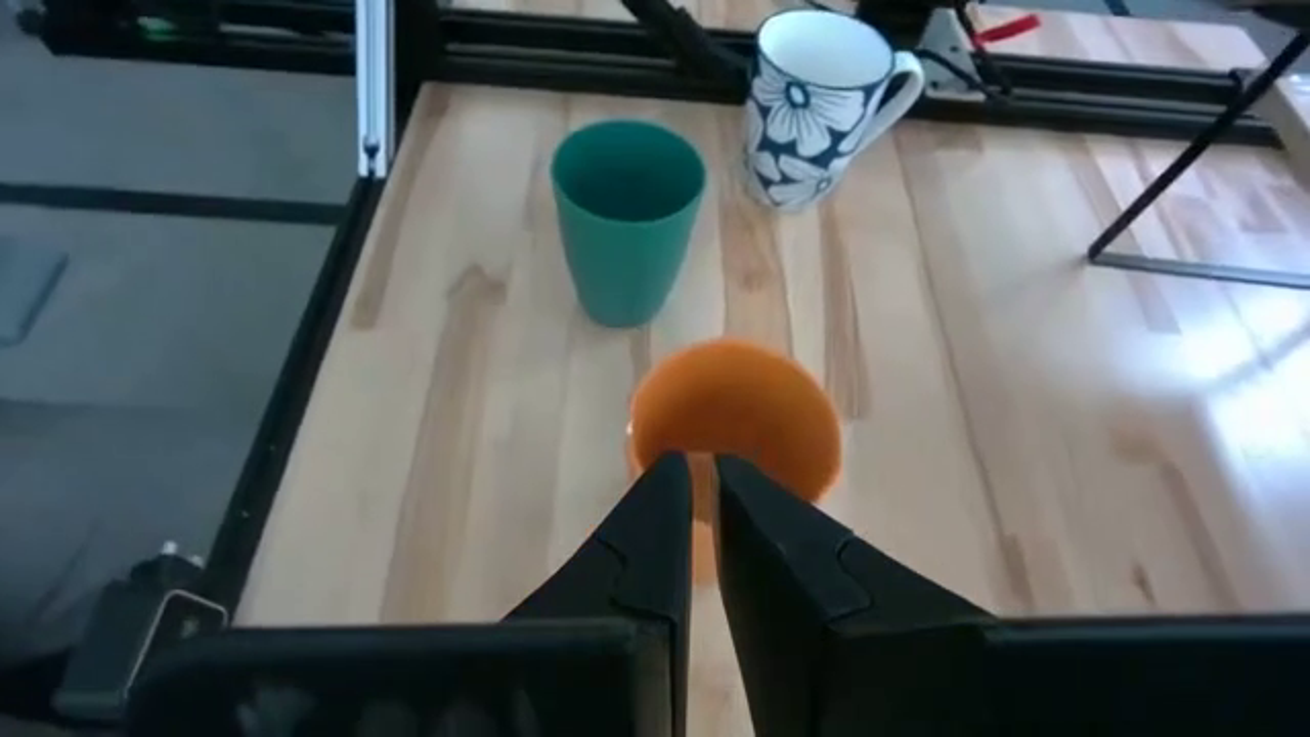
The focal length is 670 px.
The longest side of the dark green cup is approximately 11.4 cm.
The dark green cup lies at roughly 36.7 cm from the camera.
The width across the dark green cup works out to 6.7 cm.
